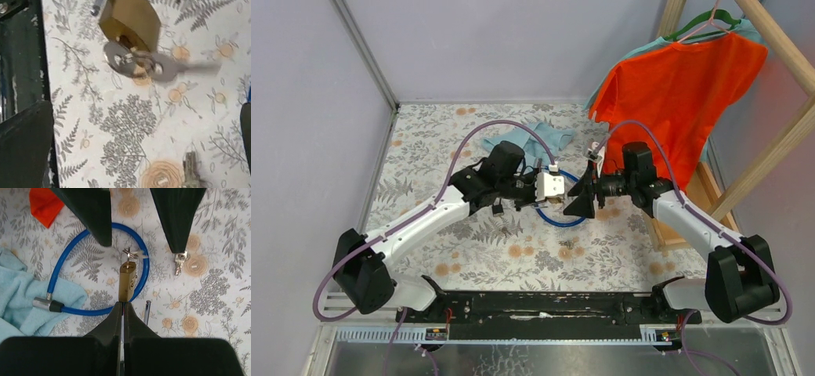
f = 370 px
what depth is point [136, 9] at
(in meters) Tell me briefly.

Measured from the camera, point [136, 9] is 0.156 m away.

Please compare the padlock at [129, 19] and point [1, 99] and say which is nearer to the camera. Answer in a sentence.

In this photo, of the padlock at [129, 19] and point [1, 99], the one closer to the camera is the padlock at [129, 19].

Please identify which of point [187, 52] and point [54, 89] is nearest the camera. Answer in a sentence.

Between point [187, 52] and point [54, 89], the one closer to the camera is point [187, 52].

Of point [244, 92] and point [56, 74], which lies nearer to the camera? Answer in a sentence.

Between point [56, 74] and point [244, 92], the nearer to the camera turns out to be point [244, 92].

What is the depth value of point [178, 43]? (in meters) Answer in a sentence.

Relative to the camera, point [178, 43] sits at a depth of 0.342 m.

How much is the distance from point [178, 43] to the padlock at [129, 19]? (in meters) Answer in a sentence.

The estimated distance from the padlock at [129, 19] to point [178, 43] is 0.199 m.

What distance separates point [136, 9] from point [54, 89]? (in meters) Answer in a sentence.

A straight line from point [136, 9] to point [54, 89] would be 0.270 m long.

